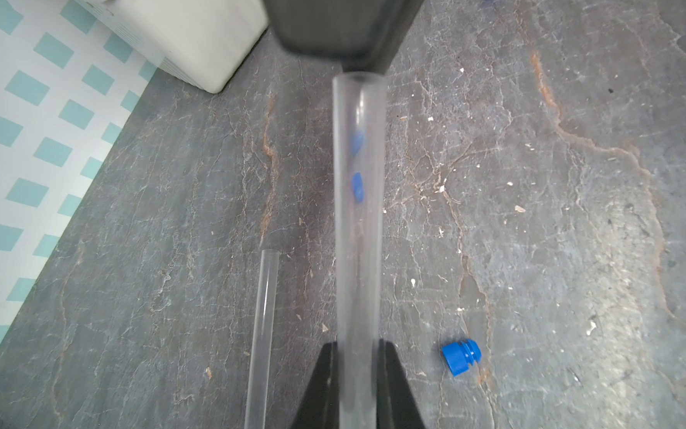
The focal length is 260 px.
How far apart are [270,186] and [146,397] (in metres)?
0.21

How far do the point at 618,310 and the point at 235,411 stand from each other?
266 millimetres

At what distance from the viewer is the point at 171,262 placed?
287 millimetres

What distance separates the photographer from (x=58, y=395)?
0.934 ft

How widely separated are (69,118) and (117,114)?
2.33 inches

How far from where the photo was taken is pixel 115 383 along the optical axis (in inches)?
10.31

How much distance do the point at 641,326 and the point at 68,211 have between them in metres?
0.65

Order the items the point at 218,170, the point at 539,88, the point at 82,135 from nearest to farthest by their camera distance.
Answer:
the point at 539,88 → the point at 218,170 → the point at 82,135

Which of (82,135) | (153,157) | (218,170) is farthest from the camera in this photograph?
(82,135)

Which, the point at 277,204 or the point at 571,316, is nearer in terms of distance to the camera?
the point at 571,316

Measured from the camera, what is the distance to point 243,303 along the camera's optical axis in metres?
0.23

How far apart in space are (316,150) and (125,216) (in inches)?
10.67

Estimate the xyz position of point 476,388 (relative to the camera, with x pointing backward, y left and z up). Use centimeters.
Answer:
(-15.3, -8.1, -9.9)

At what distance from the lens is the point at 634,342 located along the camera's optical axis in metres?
0.13

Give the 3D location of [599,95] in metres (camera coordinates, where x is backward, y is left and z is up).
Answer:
(-0.178, -0.188, 0.081)

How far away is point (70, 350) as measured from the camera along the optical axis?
0.30 m

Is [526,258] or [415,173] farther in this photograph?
[415,173]

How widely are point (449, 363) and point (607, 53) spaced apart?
9.63 inches

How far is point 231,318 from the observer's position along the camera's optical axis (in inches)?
9.26

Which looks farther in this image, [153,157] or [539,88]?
[153,157]

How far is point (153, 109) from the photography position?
0.41m

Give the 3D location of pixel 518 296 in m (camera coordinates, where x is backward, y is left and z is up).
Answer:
(-0.159, -0.112, -0.049)

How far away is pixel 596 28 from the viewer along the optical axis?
0.638ft
